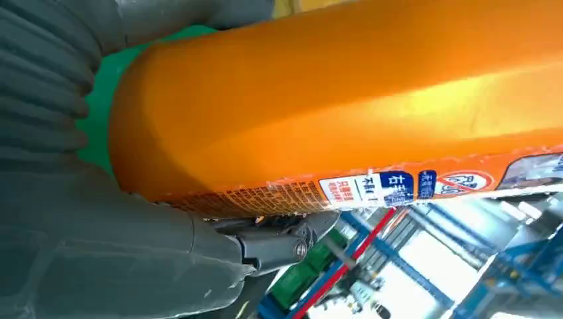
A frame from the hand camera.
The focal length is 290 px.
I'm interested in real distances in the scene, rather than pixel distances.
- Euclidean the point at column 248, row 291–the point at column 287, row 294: 195 cm
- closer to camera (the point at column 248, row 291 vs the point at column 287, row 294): The point at column 248, row 291
